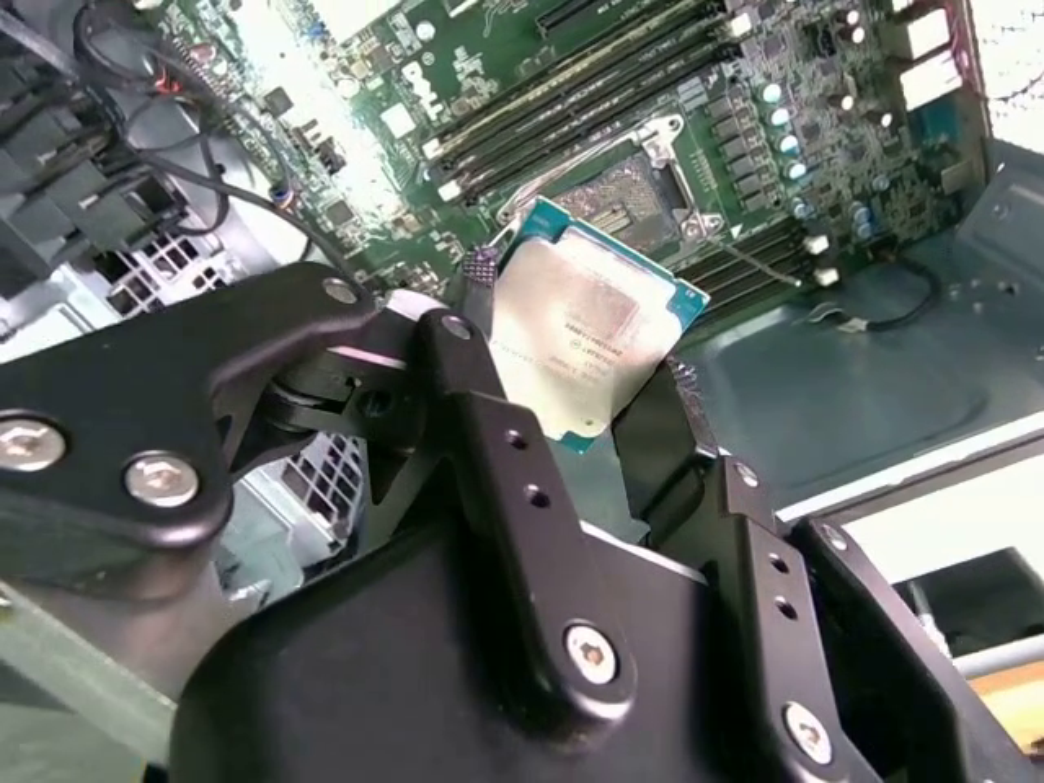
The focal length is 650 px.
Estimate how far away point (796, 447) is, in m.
0.278
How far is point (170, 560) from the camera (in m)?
0.059
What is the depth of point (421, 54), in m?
0.297
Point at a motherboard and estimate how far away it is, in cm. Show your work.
Pixel: (723, 134)
Edge pixels: (256, 161), (966, 161)
Apparent span = 966 - 256 = 710 px
Real span: about 34.2 cm
Distance = focal length * real span / apparent span = 650 * 34.2 / 710 = 31.3 cm
